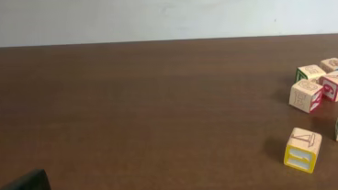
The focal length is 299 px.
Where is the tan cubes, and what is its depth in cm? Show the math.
Position in the image: (304, 149)
Edges: (296, 169), (308, 130)
Apparent span = sqrt((308 - 296)**2 + (169 - 130)**2) = 41 px
Real span ~ 4.3 cm
Depth = focal length * real span / apparent span = 299 * 4.3 / 41 = 31.4 cm
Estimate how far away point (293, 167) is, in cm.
32.0
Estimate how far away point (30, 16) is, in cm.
61.0
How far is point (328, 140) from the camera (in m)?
0.352
